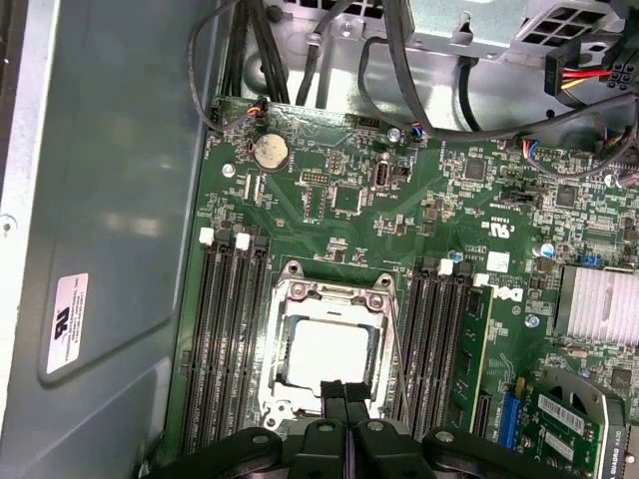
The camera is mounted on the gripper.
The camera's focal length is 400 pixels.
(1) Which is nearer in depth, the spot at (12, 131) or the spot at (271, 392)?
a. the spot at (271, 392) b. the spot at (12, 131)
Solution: b
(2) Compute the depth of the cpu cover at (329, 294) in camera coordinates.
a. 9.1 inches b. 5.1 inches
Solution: a
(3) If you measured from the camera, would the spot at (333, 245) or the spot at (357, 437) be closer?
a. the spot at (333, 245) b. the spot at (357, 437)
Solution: b
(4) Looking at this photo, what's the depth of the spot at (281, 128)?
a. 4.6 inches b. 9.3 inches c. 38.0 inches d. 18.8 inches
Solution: b
